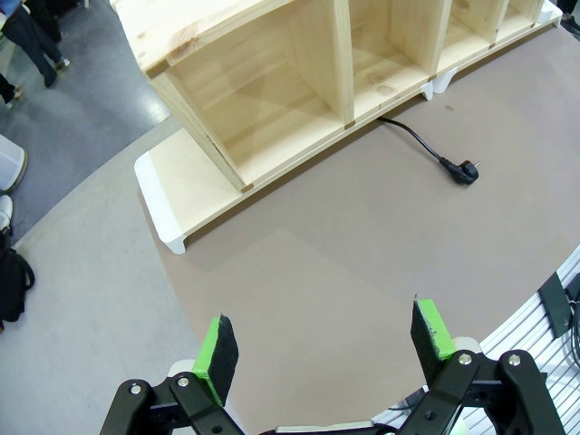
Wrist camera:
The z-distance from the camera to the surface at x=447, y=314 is 45 cm.
